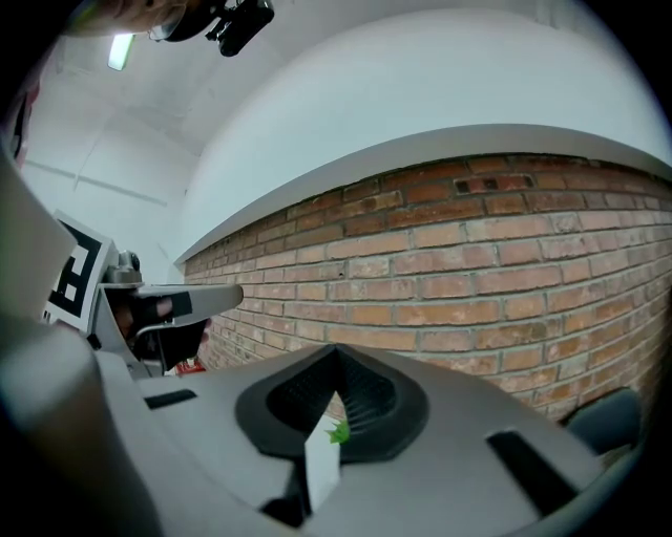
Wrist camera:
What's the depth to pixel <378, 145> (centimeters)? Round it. Roughly 27 centimeters.
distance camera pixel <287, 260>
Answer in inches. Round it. 21 inches from the camera.
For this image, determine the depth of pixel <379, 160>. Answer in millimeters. Roughly 311 millimeters.
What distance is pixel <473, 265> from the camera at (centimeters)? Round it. Estimated at 27 centimeters.
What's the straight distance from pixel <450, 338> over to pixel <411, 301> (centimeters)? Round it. 12 centimeters or so.
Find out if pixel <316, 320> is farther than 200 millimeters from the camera Yes.
